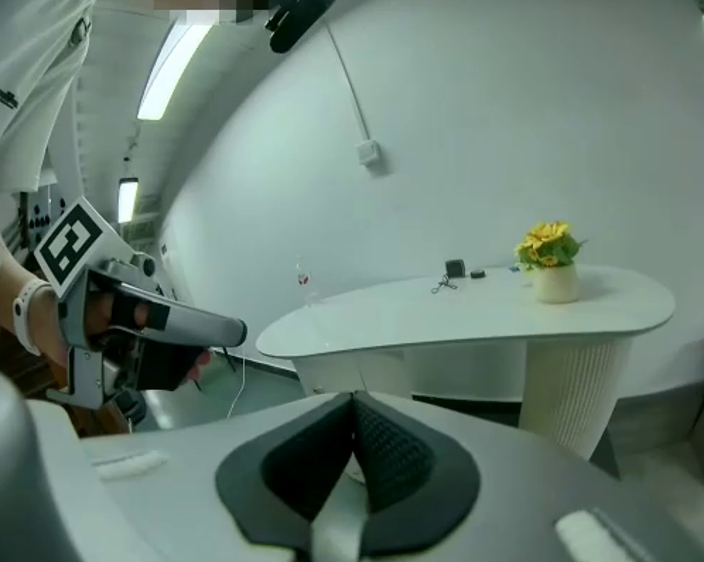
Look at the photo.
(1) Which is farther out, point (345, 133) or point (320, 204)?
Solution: point (320, 204)
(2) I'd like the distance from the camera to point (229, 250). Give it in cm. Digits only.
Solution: 162.3
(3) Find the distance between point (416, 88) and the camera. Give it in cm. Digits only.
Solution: 66.4
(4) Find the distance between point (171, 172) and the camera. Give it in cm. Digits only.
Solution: 204.2
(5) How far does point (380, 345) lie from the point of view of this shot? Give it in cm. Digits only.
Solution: 42.7
